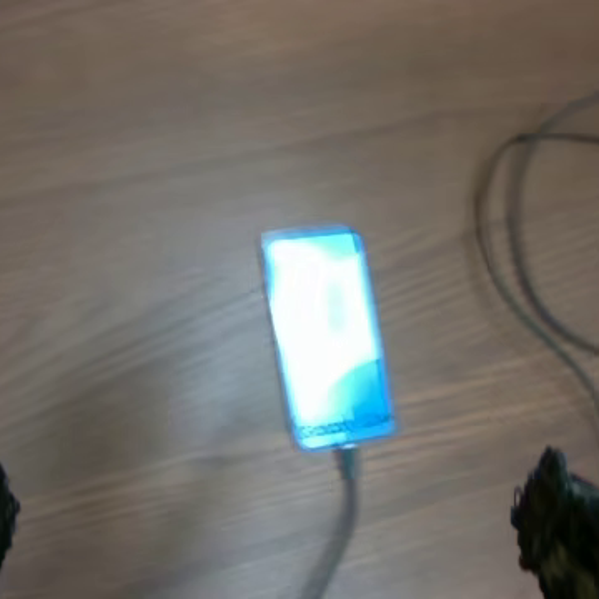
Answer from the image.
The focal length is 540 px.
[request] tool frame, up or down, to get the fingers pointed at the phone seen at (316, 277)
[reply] down
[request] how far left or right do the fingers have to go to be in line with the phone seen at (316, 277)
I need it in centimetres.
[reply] right: 3.1 centimetres
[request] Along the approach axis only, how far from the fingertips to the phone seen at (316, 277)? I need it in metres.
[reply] 0.305 metres
